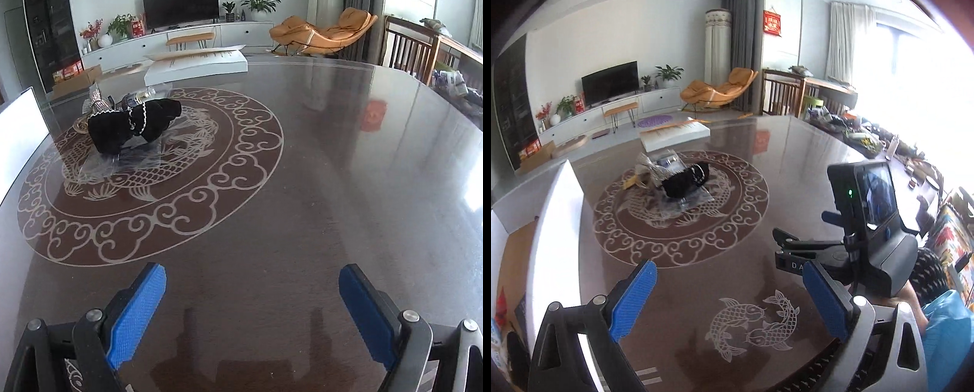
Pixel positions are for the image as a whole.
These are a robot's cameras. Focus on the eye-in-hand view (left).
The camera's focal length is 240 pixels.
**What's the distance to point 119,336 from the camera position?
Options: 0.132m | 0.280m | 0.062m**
0.062m

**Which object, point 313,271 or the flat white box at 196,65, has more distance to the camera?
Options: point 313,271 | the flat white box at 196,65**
the flat white box at 196,65

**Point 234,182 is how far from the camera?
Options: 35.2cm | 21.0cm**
21.0cm

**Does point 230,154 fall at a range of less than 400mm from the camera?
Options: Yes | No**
Yes

